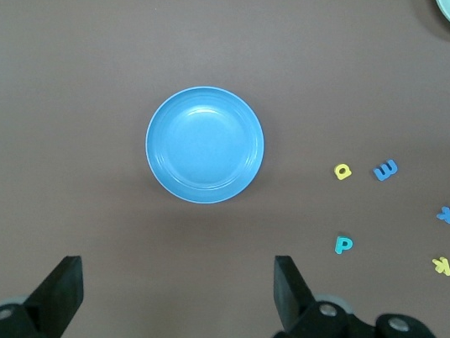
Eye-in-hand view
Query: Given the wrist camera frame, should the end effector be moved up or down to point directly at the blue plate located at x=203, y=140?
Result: up
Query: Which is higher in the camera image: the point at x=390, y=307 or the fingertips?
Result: the fingertips
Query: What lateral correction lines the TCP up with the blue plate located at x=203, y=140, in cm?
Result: right by 1.6 centimetres
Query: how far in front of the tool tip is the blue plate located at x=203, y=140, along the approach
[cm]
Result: 40.2 centimetres
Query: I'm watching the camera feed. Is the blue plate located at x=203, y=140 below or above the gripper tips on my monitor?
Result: above
